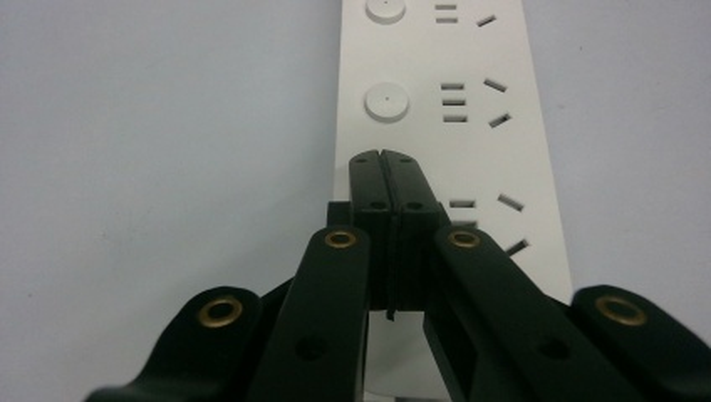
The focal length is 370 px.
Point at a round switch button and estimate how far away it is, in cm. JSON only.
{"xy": [388, 103], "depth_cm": 12.5}
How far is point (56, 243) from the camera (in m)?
0.144
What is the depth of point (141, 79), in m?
0.172
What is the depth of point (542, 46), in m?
0.169
